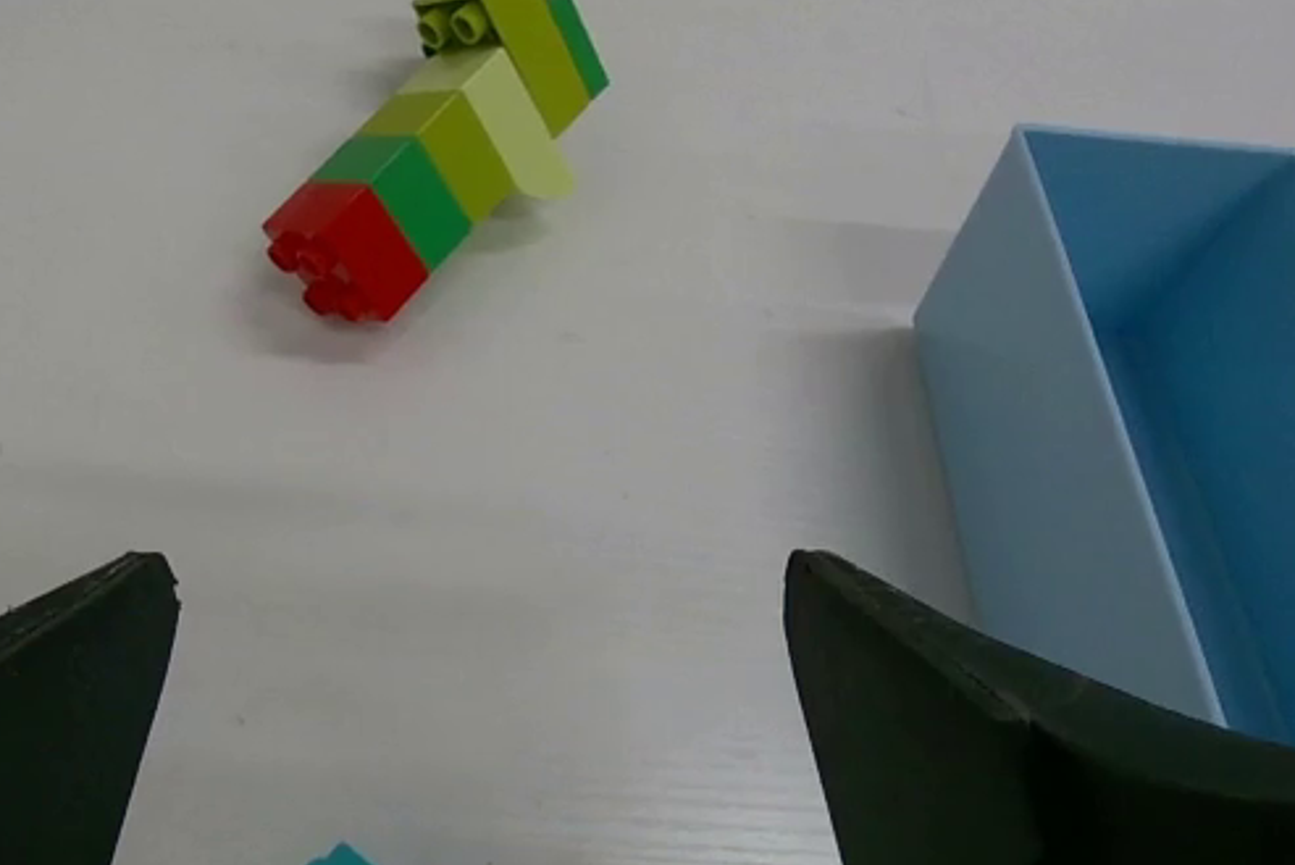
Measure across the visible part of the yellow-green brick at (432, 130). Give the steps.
Physical span ≈ 4.3 cm
Endpoints: (389, 97), (512, 191)
Apparent span = sqrt((512 - 389)^2 + (191 - 97)^2) = 155 px
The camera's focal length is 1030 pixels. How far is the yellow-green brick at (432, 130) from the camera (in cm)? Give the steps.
Distance from the camera = focal length * physical span / apparent span = 1030 * 4.3 / 155 = 28.6 cm
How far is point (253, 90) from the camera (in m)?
0.346
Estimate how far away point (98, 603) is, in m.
0.127
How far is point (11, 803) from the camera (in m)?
0.105
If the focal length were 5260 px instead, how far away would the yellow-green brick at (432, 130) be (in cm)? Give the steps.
Distance from the camera = focal length * physical span / apparent span = 5260 * 4.3 / 155 = 145.9 cm
